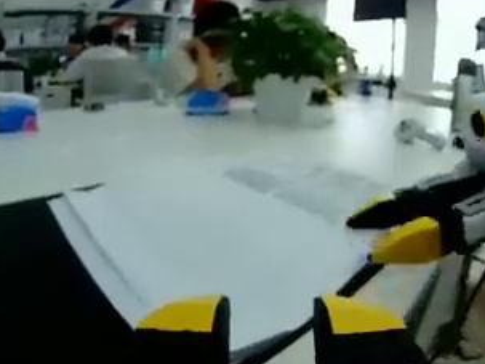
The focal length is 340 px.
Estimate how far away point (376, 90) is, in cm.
211.3
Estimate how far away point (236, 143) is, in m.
0.650
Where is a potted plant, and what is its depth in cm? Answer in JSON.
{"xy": [284, 53], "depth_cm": 80.3}
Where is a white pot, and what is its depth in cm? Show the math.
Position in the image: (284, 97)
Edges: (254, 97), (308, 101)
Size in pixels = √((308 − 254)² + (101 − 97)²) = 54 px
Actual size ≈ 14.8 cm
Distance from the camera = focal length × actual size ÷ size in pixels = 340 × 14.8 ÷ 54 = 93.2 cm
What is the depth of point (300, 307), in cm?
19.8
